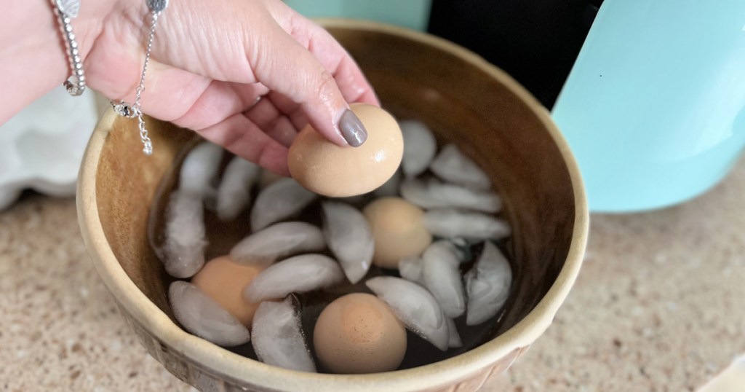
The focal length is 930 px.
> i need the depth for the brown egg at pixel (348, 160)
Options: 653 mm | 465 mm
465 mm
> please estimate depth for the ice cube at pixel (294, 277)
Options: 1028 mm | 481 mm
481 mm
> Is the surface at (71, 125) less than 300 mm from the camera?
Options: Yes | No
No
